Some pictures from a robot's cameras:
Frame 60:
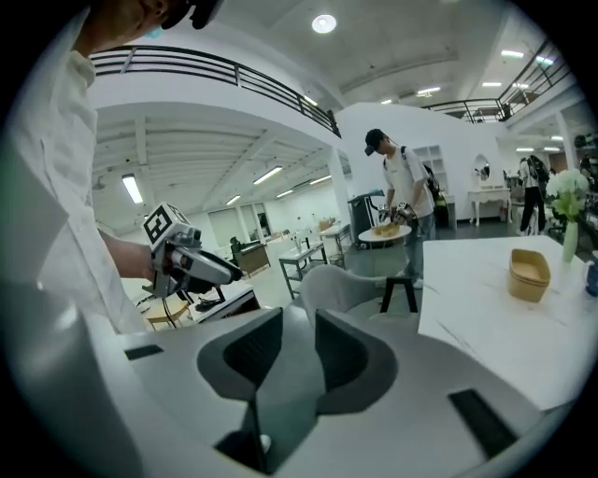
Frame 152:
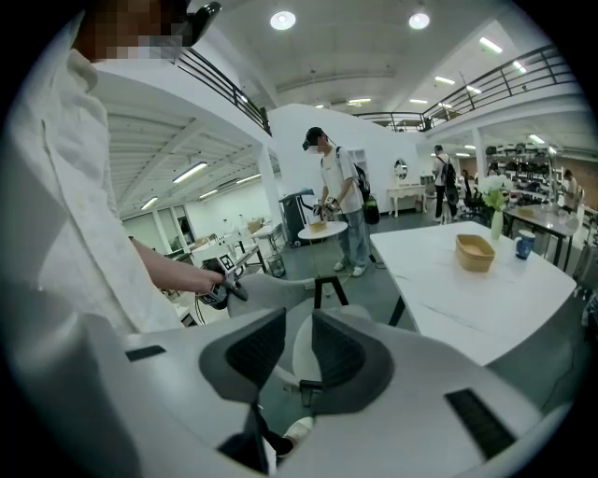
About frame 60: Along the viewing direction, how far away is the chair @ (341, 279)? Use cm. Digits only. 64
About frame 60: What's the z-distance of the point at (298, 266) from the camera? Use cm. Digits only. 184
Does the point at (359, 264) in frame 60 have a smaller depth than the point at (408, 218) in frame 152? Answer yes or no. yes
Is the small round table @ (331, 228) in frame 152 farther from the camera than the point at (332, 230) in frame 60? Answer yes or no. no
